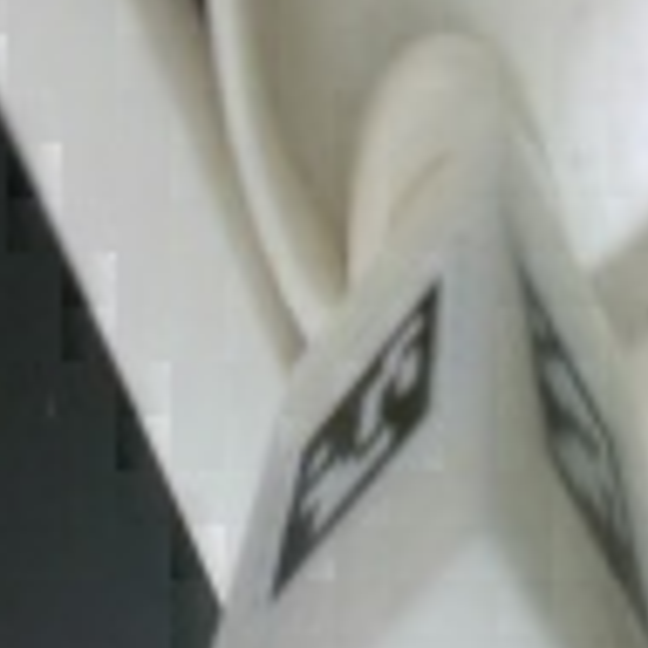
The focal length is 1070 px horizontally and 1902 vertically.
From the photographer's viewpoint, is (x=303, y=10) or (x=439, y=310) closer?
(x=439, y=310)

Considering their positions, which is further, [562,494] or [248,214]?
[248,214]

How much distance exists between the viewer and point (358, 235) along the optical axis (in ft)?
0.52

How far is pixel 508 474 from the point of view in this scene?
0.08 m

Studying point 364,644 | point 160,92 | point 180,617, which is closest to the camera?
point 364,644

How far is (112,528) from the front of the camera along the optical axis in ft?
0.65

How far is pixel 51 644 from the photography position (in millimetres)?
203

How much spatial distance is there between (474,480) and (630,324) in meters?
0.10

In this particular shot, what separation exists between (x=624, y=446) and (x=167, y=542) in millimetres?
99

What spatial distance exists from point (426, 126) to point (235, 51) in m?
0.03

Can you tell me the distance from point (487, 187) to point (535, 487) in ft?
0.07

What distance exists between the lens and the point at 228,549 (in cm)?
16.4

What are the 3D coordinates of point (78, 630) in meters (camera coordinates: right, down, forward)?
(-0.045, 0.032, 0.202)

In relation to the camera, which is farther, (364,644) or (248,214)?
(248,214)

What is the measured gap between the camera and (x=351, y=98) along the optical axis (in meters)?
0.17

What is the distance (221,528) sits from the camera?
16.3 cm

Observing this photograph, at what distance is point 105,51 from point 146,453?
0.188ft

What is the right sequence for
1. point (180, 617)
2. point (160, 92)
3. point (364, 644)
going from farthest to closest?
1. point (180, 617)
2. point (160, 92)
3. point (364, 644)

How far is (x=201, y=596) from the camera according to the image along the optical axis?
7.87 inches

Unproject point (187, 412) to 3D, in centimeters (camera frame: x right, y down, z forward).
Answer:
(-2.0, 0.7, 15.9)

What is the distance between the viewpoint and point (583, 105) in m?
0.17

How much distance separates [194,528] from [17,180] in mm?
46

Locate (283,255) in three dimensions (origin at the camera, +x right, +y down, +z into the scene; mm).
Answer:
(-6, -5, 151)
